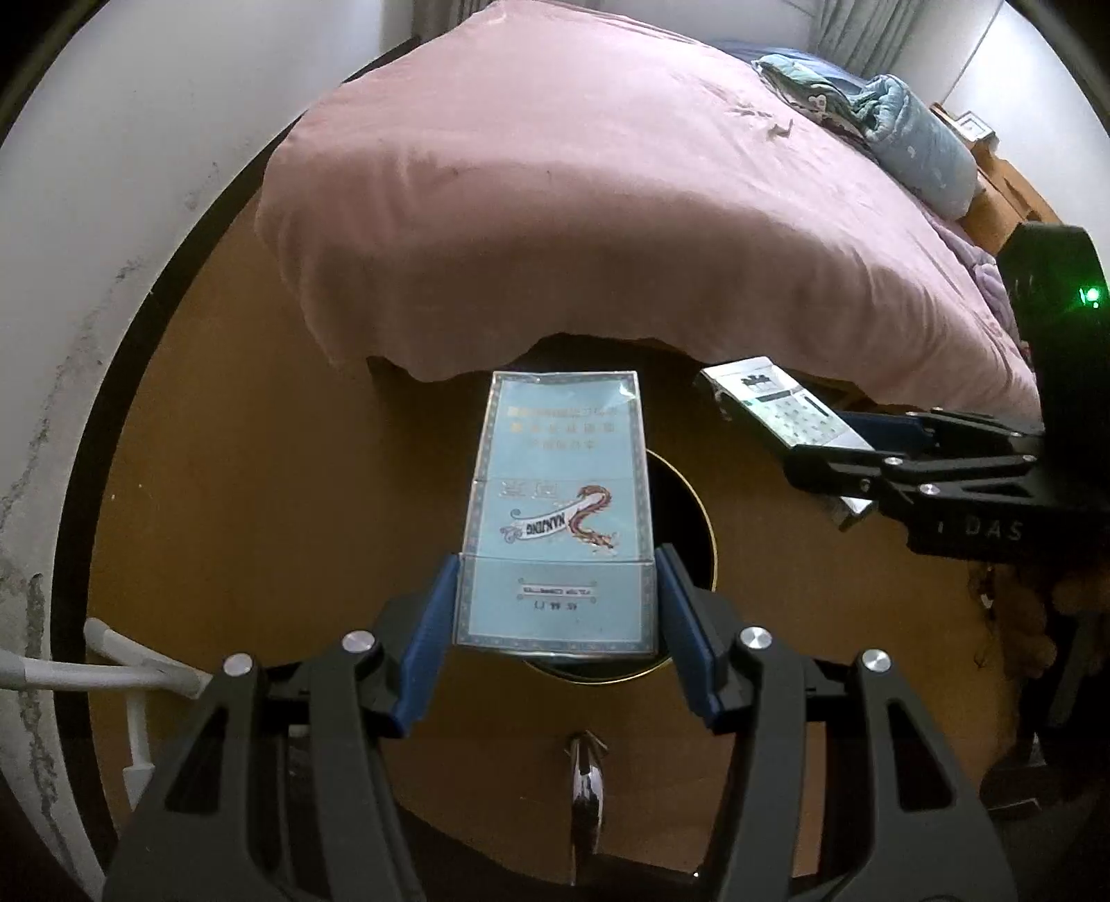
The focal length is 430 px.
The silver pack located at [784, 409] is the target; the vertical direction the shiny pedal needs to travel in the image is up.
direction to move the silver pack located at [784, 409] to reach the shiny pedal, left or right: left
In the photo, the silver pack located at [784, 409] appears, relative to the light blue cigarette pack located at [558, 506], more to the right.
